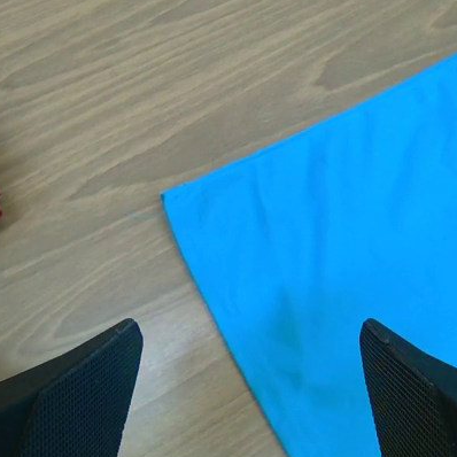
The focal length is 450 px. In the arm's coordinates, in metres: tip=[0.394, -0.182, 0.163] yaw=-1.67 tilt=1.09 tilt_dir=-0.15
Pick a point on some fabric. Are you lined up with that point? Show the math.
Fabric: pixel (454, 210)
Where the gripper would land if it went straight down: (238, 348)
Offset right in the picture ≈ 0.150 m
Offset up in the picture ≈ 0.094 m
Picture right, in the arm's axes = (cos(yaw), sin(yaw)) = (cos(-1.67), sin(-1.67)) = (-0.099, -0.995)
Picture up, in the arm's axes = (-sin(yaw), cos(yaw)) = (0.995, -0.099)
Move = offset right × picture right + offset up × picture up = 0.150 × (-0.099, -0.995) + 0.094 × (0.995, -0.099) = (0.079, -0.159) m
Target = tip + move = (0.394, -0.182) + (0.079, -0.159) = (0.473, -0.341) m
Length of the move = √(0.079² + (-0.159)²) = 0.178 m
Lined up (within 0.02 m)? 0.178 ≥ 0.02, so no
